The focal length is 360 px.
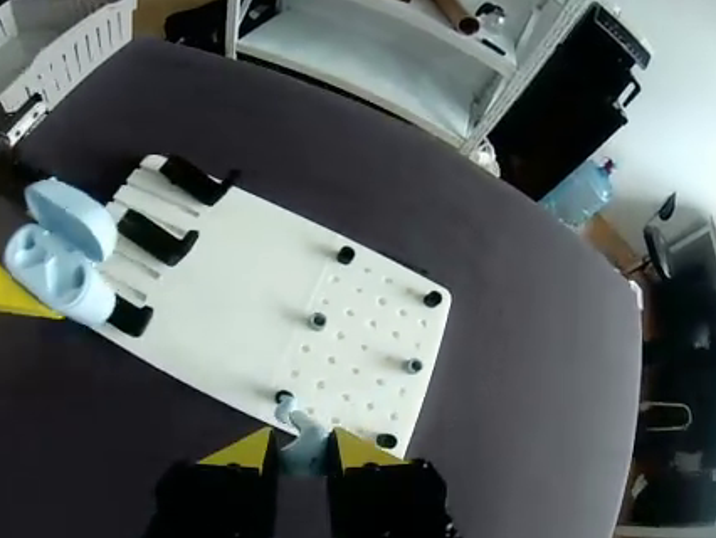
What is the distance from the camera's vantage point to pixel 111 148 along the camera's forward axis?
0.882 feet

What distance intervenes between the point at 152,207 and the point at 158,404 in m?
0.155

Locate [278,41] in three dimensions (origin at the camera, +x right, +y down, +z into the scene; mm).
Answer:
(-323, -1054, 1356)

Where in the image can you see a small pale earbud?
(288, 407)

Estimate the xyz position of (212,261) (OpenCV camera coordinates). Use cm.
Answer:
(-10.8, -0.7, 25.0)

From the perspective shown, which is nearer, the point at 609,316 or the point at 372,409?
the point at 372,409

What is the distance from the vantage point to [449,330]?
29.9cm

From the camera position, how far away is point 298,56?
133.8 centimetres

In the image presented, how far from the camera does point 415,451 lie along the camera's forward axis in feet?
0.807

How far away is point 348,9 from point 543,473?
192.3 cm

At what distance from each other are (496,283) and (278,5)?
1.886 metres

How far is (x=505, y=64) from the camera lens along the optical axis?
1038mm

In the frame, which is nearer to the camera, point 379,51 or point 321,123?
point 321,123

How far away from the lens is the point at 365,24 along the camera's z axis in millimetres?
1505

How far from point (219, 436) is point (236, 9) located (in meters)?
1.569

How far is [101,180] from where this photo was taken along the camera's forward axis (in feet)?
0.830

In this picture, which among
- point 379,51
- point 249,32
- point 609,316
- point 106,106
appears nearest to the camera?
point 106,106

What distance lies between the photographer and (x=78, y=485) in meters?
0.155
